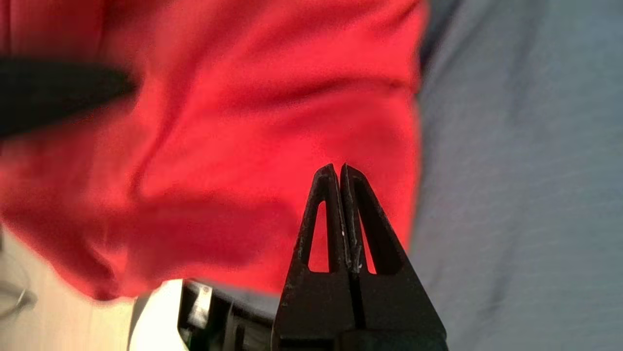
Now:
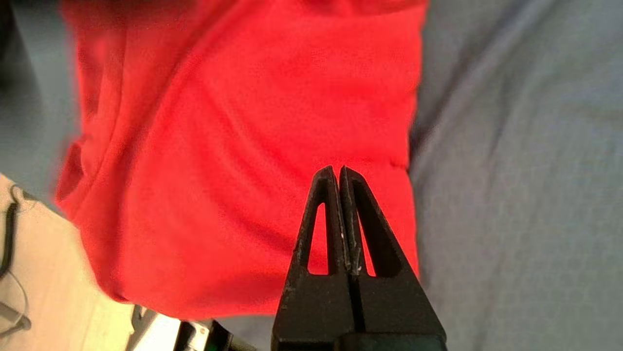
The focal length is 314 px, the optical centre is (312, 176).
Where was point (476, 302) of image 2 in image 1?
[492, 249]
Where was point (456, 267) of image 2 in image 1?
[469, 212]
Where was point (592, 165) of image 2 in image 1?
out of view
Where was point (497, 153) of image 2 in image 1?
[519, 73]
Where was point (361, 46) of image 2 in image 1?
out of view
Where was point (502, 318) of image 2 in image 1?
[520, 262]
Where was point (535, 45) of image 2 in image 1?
out of view
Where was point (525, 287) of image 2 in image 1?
[547, 228]
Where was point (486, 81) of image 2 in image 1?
out of view
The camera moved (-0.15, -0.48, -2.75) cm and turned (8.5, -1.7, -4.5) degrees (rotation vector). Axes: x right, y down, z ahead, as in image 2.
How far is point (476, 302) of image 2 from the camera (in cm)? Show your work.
In image 1: (492, 249)
Lens distortion: small
Without the rotation = (492, 249) rotated by (-8.5, 1.7, 4.5) degrees = (506, 318)
Disparity in x = 506 - 476 = 30 px
Pixels from centre = 506 - 312 = 194 px
Depth = (focal length * move right - pixels from centre * move ahead) / disparity = (314 * (-0.15) - 194 * (-2.75)) / 30 = (-47.1 - (-533.5)) / 30 = 486.4 / 30 = 16.2 cm
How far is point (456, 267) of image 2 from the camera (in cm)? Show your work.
In image 1: (469, 212)
Lens distortion: small
Without the rotation = (469, 212) rotated by (-8.5, 1.7, 4.5) degrees = (481, 275)
Disparity in x = 481 - 456 = 25 px
Pixels from centre = 481 - 312 = 169 px
Depth = (focal length * move right - pixels from centre * move ahead) / disparity = (314 * (-0.15) - 169 * (-2.75)) / 25 = (-47.1 - (-464.75)) / 25 = 417.65 / 25 = 16.7 cm
